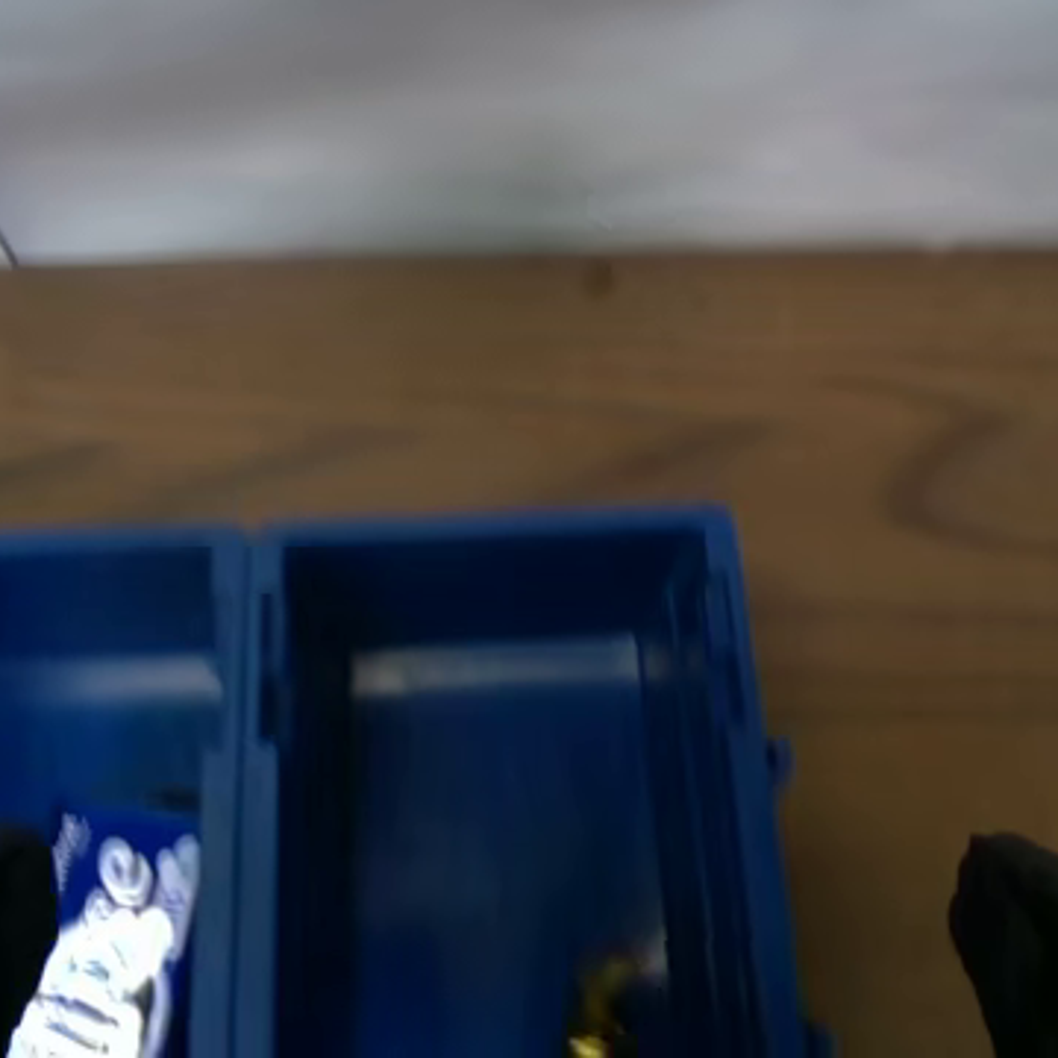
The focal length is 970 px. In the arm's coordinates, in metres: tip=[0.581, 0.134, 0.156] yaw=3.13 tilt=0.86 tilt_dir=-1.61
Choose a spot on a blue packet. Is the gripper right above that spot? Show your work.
Blue packet: pixel (104, 1009)
Going straight down, the gripper lands at: (497, 878)
Offset right in the image ≈ -0.076 m
Offset up in the image ≈ -0.028 m
Image right, in the arm's axes = (cos(yaw), sin(yaw)) = (cos(3.13), sin(3.13)) = (-1.000, 0.012)
Image up, in the arm's axes = (-sin(yaw), cos(yaw)) = (-0.012, -1.000)
Move = offset right · image right + offset up · image up = -0.076 · (-1.000, 0.012) + (-0.028) · (-0.012, -1.000) = (0.076, 0.027) m
Target = tip + move = (0.581, 0.134) + (0.076, 0.027) = (0.657, 0.161) m
Distance to move = √(0.076² + 0.027²) = 0.081 m
Lined up (within 0.02 m)? 0.081 ≥ 0.02, so no
